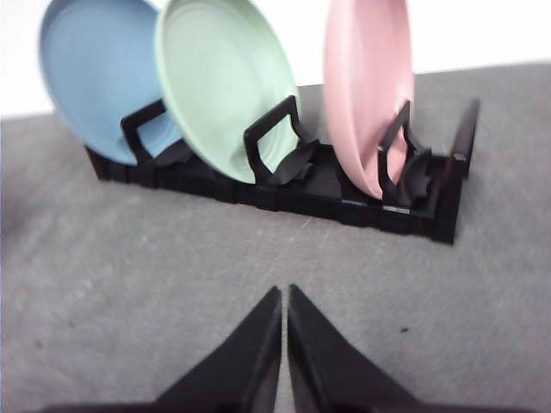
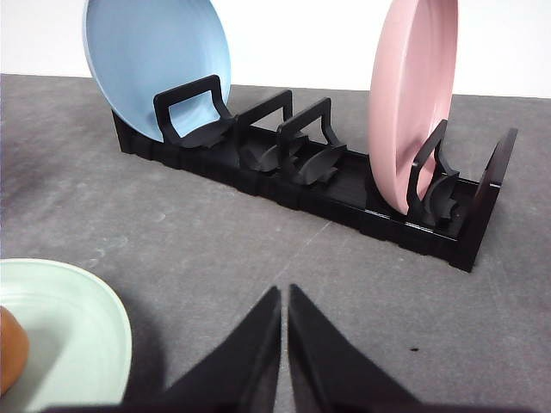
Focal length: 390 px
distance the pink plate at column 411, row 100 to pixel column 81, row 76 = 64.0 cm
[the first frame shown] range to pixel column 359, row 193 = 33.6 cm
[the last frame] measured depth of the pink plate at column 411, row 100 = 36.6 cm
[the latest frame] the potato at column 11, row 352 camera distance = 20.6 cm
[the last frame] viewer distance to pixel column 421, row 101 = 38.2 cm
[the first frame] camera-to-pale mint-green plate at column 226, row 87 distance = 40.3 cm
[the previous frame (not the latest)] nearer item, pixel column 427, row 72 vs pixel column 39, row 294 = pixel column 39, row 294
